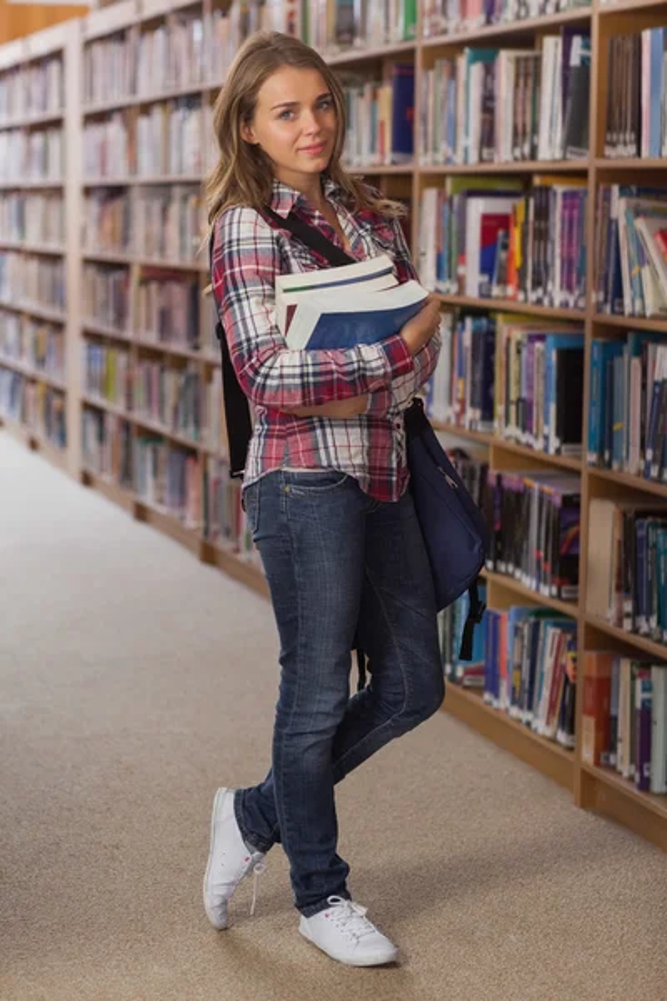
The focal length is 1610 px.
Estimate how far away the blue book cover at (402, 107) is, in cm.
461.7
